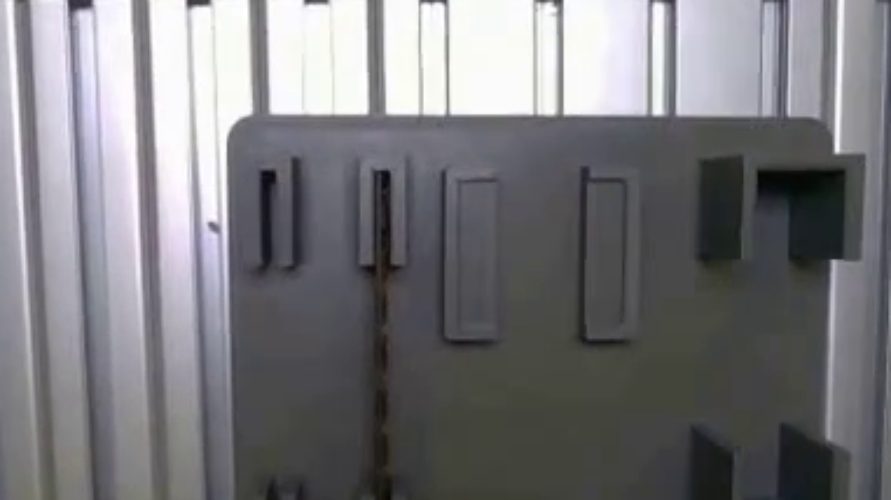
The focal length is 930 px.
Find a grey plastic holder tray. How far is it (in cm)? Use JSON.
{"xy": [611, 279], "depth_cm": 31.0}
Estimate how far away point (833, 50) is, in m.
0.319
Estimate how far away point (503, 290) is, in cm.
31.6
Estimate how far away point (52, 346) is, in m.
0.321
